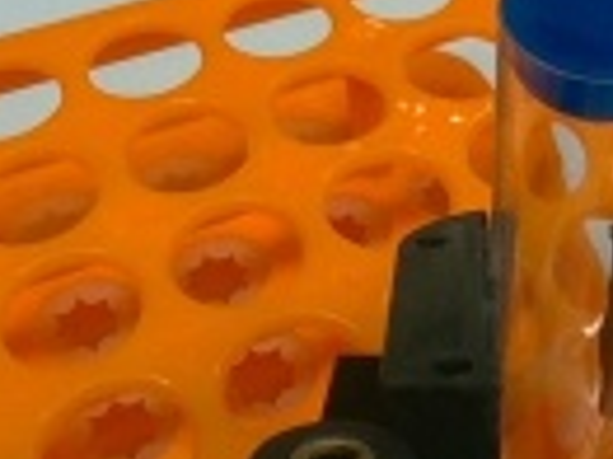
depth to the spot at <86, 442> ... 127 millimeters.
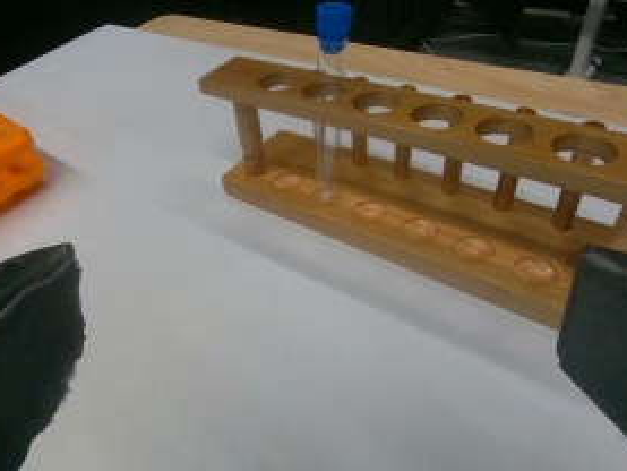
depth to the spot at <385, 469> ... 198 millimeters.
